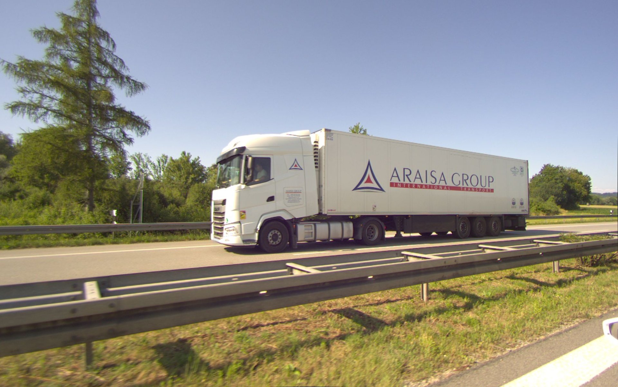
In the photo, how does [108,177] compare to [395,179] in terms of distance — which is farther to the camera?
[108,177]

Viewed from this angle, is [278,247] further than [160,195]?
No

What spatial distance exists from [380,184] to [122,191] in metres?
12.7

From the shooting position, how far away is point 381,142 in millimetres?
12342

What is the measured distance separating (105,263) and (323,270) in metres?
7.61

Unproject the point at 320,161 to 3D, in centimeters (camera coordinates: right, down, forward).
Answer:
(33, -113, 1093)

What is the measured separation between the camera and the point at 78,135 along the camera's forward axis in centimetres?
1604

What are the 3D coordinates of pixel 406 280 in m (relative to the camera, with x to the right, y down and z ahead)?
(1.19, 1.01, 3.98)

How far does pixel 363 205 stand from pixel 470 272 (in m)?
7.23

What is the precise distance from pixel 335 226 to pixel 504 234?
10.9 metres

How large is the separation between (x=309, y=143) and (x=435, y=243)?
6.41 metres

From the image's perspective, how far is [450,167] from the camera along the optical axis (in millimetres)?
14407

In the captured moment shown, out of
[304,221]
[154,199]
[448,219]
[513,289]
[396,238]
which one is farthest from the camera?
[154,199]

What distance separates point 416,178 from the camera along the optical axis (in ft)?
43.6

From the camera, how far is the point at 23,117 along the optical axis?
1313 centimetres

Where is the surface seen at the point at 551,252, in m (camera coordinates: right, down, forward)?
(4.44, 1.00, 5.86)

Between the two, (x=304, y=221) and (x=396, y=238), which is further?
(x=396, y=238)

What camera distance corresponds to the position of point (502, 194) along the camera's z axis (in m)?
16.6

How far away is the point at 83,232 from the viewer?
12.5 meters

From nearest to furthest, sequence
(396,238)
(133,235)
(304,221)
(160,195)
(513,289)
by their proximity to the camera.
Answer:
(513,289), (304,221), (396,238), (133,235), (160,195)

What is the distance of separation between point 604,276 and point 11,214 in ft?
74.0

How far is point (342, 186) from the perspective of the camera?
11.4 metres

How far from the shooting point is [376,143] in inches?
479
